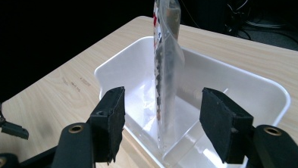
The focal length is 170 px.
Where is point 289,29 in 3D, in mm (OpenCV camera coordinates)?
(1130, -437, 1343)

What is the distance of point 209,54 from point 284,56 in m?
0.13

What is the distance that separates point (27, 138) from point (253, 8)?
1804 millimetres

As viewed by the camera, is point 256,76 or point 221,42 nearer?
point 256,76

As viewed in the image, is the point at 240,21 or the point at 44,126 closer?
the point at 44,126

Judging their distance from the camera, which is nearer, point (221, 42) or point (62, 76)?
point (221, 42)

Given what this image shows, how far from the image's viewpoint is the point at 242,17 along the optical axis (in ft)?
4.65

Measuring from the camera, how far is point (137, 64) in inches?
12.66

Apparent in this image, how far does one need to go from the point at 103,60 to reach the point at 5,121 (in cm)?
25.3

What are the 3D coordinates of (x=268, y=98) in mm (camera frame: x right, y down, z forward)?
(133, 16, 183)

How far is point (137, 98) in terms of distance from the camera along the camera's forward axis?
0.33m

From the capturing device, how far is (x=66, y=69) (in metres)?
0.46

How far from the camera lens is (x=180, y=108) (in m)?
0.29

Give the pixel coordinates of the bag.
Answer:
[167, 72]

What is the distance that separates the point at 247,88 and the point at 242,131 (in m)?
0.15

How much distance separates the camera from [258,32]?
143.3cm

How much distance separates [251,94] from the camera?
7.89 inches

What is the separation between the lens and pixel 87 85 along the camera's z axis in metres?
0.39

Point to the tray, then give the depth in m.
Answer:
(251, 83), 0.194 m
